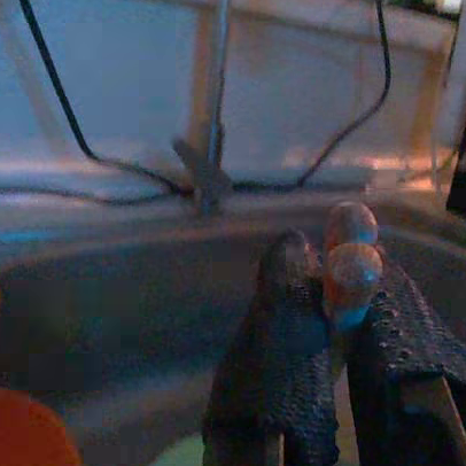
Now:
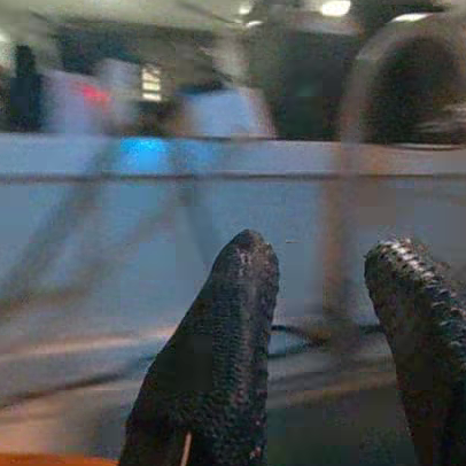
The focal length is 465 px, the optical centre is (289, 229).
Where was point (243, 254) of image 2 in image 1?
on the gripper
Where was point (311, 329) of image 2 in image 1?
[171, 176]
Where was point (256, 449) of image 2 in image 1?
on the gripper
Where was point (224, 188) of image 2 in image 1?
out of view
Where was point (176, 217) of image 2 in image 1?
[0, 20]
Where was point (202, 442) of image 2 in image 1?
on the gripper
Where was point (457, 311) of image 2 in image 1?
on the gripper
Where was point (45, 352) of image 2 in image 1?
out of view
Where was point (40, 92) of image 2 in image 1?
out of view
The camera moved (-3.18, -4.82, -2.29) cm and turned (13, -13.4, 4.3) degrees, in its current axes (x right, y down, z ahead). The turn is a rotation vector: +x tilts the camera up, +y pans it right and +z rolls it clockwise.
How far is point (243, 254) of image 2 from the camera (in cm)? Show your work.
Same point in image 1: it moves with the camera, so can't triangulate
Estimated depth ≈ 8.9 cm
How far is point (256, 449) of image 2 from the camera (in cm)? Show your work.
Same point in image 1: it moves with the camera, so can't triangulate
Estimated depth ≈ 6.0 cm
